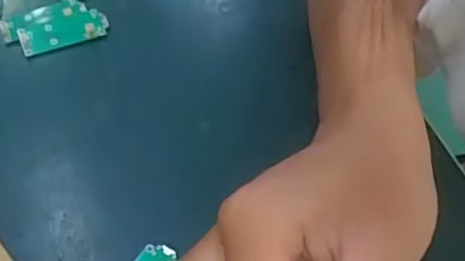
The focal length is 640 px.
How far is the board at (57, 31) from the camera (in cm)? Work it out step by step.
Opposite edges: (17, 39), (103, 14)
True size ≈ 5.3 cm
Size in pixels = √((103 − 17)² + (39 − 14)²) = 90 px
Distance from the camera = focal length × true size / size in pixels = 640 × 5.3 / 90 = 37.7 cm
